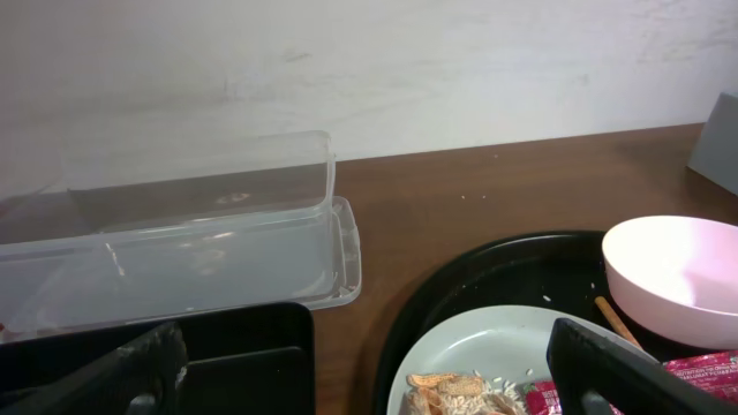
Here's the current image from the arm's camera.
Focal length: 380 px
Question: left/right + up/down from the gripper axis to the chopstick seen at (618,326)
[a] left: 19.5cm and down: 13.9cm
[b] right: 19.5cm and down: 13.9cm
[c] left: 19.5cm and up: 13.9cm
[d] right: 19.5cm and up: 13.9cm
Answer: b

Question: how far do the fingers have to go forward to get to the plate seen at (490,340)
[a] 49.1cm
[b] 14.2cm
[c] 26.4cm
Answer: b

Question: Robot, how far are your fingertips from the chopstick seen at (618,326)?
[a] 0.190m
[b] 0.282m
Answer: b

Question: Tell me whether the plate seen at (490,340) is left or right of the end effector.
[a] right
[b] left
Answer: a

